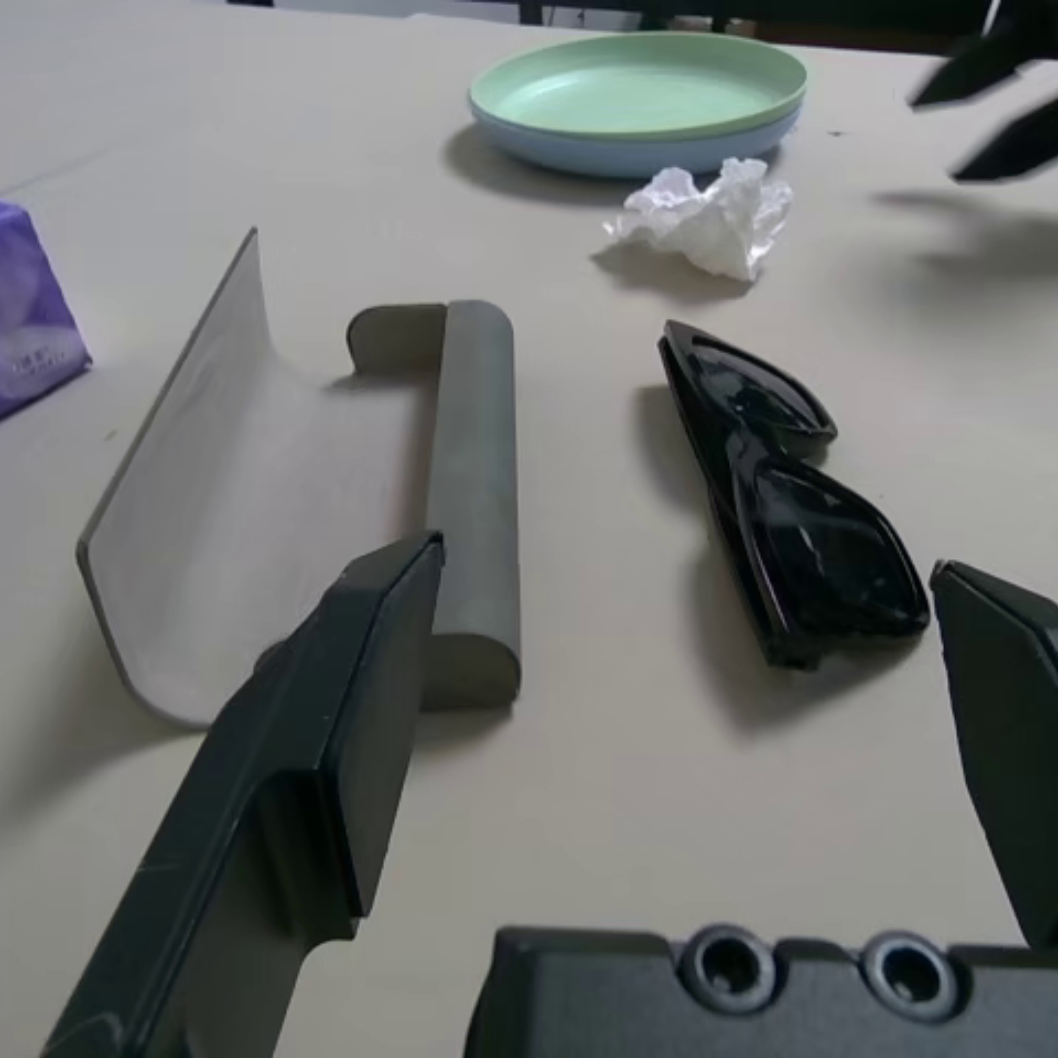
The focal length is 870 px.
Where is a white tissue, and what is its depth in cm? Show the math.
Position in the image: (724, 225)
Endpoints: (644, 188), (778, 230)
Size in pixels = sqrt((778 - 644)^2 + (230 - 188)^2) = 140 px
Physical size ≈ 6.2 cm
Depth = focal length * physical size / size in pixels = 870 * 6.2 / 140 = 38.5 cm
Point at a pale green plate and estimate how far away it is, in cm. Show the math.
Position in the image: (629, 87)
Endpoints: (472, 87), (805, 87)
Size in pixels = 805 - 472 = 333 px
Physical size ≈ 19.3 cm
Depth = focal length * physical size / size in pixels = 870 * 19.3 / 333 = 50.4 cm
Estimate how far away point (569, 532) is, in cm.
25.8
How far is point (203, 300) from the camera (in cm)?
36.2
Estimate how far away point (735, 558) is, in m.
0.237
